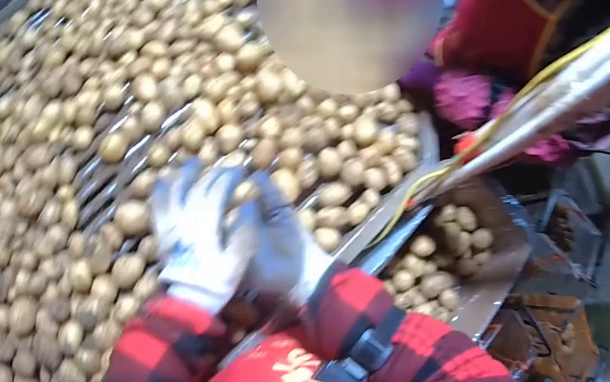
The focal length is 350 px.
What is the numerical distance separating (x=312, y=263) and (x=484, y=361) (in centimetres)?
21.4

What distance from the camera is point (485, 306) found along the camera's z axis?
667mm

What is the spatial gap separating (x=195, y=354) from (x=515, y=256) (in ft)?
2.470

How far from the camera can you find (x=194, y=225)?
1.078 ft

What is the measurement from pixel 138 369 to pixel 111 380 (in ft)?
0.121

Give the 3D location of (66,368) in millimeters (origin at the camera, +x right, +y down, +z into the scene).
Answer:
(-356, 251, 374)

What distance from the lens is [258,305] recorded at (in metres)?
0.506

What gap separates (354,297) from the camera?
33.9 cm

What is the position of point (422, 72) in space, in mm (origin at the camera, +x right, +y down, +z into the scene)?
(210, -216, 573)

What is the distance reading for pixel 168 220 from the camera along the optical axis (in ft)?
1.107

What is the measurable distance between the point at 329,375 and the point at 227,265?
0.509ft

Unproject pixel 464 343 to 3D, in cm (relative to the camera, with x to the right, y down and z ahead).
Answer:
(17.0, 15.3, 31.1)

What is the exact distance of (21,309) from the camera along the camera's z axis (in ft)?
1.186

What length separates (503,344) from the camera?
89.1 cm

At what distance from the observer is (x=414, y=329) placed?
12.58 inches

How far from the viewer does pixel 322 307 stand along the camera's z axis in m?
0.344
